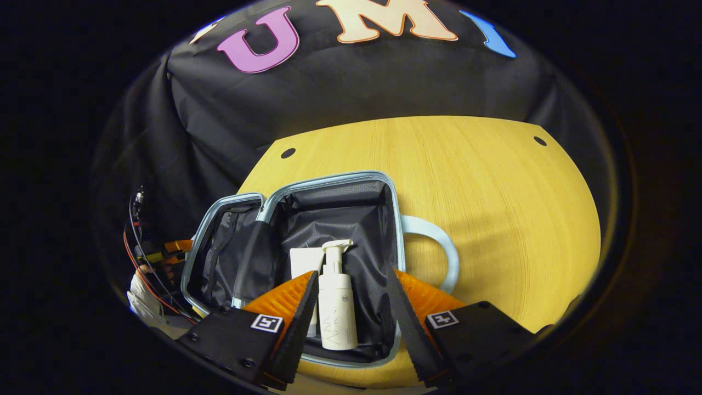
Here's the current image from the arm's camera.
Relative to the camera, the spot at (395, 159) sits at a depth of 407 millimeters.
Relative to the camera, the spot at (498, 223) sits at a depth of 232 millimeters.
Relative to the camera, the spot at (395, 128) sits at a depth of 502 millimeters.
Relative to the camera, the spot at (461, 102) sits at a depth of 427 millimeters.
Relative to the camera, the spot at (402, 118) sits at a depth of 530 millimeters.
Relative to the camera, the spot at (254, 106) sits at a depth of 506 millimeters.
